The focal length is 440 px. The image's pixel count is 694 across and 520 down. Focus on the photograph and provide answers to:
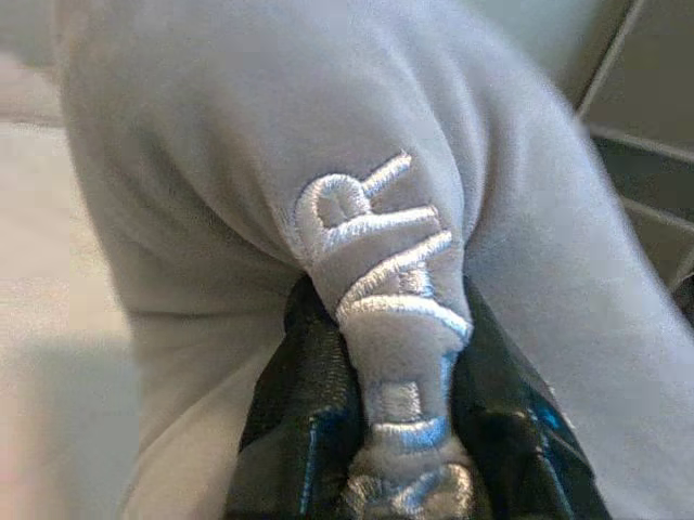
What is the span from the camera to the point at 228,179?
75 mm

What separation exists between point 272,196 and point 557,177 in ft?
0.24

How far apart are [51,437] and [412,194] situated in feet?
1.11

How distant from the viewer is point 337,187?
6.9 cm

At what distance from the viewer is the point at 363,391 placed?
61 millimetres

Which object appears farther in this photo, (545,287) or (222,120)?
(545,287)

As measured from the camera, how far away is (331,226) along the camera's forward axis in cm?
6.7

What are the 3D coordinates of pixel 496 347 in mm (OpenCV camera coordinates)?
(21, 12, 64)

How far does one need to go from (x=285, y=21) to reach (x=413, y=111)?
0.03 meters

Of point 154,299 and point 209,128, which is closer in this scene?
point 209,128

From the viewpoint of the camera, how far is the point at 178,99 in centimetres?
7.8

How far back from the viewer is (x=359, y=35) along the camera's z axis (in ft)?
0.27

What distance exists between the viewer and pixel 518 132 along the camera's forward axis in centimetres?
10.5

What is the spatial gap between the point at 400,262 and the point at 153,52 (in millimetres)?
62

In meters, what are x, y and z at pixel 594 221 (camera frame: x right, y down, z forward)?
(0.061, -0.010, 0.108)

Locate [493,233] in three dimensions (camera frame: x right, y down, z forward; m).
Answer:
(0.032, -0.006, 0.099)

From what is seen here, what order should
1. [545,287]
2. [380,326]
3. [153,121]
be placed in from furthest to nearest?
[545,287], [153,121], [380,326]

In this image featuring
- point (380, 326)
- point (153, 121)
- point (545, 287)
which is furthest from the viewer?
point (545, 287)

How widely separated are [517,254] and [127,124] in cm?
8.6

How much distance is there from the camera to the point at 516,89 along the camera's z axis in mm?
110

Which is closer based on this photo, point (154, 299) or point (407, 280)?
point (407, 280)

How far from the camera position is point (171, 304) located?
122mm

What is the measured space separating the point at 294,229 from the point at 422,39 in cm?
5.8
